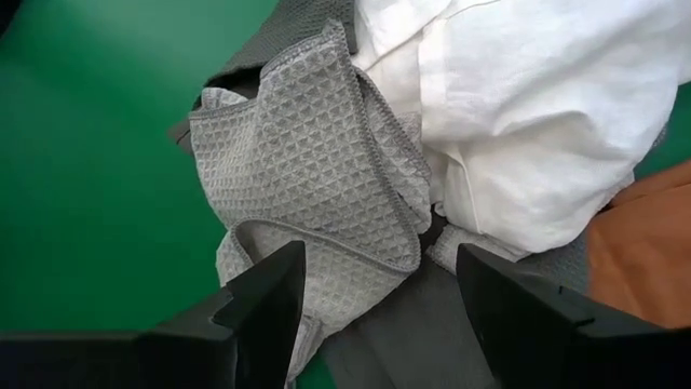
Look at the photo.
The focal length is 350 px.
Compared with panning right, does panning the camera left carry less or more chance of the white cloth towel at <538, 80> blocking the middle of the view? less
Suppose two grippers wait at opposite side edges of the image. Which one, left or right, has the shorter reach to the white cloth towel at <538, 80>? right
